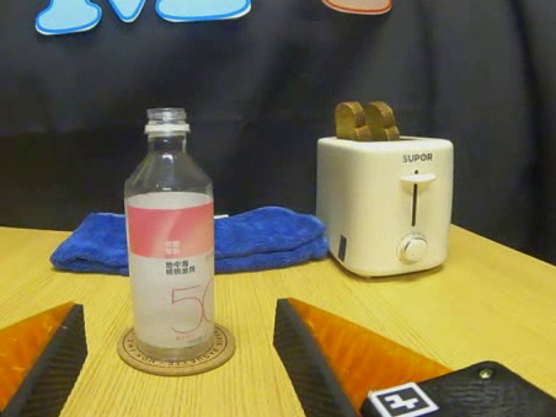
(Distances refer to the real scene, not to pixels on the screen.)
dist point (439, 63) to point (452, 138)? A rough figure will do. Spell it out.
Answer: fifteen centimetres
What depth would a depth sensor at the camera report for point (204, 309)? A rough figure will do. Spell it out.
Answer: twenty-six centimetres
What is the Euclidean distance between point (151, 238) and point (171, 197)? A rough figure will do. Spell it out.
Answer: three centimetres
From this vantage point, how far off is point (171, 197)? A rough figure will do. Spell it out.
Answer: twenty-two centimetres
